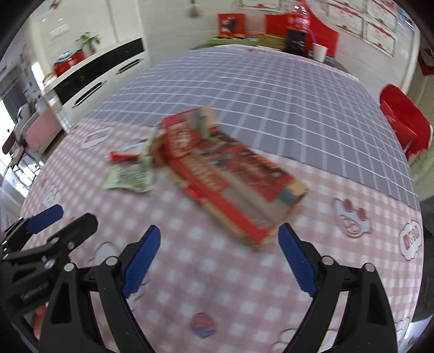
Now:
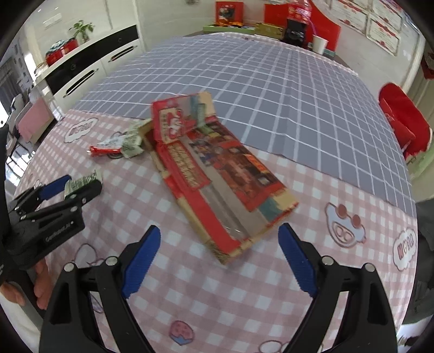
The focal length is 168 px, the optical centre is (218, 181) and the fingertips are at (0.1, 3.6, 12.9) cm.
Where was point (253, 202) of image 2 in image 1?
[270, 194]
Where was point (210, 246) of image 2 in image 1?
[233, 237]
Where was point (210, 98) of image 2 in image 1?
[217, 110]
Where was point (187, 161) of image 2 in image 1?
[203, 169]
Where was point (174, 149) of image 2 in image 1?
[188, 161]
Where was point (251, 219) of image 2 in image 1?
[271, 209]
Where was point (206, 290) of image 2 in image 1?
[228, 281]
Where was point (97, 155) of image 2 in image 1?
[116, 160]
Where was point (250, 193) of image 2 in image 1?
[266, 187]
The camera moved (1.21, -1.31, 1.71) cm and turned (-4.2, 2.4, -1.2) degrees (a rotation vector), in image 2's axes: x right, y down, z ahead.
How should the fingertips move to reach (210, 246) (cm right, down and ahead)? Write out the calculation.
Match in image 1: (233, 237)
Lens distortion: too large to triangulate
Depth ≈ 12.9 cm
Right of the camera ≈ -0.6 cm
Down from the camera ≈ 5.3 cm
Offset = (right, down, depth) - fingertips = (-0.6, 5.3, 12.9) - (0.1, 3.6, 12.9) = (-0.7, 1.7, 0.0) cm
Between the fingers? maybe
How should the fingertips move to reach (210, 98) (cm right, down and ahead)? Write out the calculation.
Match in image 1: (217, 110)
Lens distortion: small
Corrected for the turn = (217, 110) rotated by (4.2, -2.4, 1.2) degrees = (211, 95)
Shift in y = 95 - 98 = -3 px, too small to triangulate
Depth ≈ 19.3 cm
Right of the camera ≈ -1.0 cm
Down from the camera ≈ -10.5 cm
Offset = (right, down, depth) - fingertips = (-1.0, -10.5, 19.3) - (0.1, 3.6, 12.9) = (-1.1, -14.1, 6.4) cm
Between the fingers? no
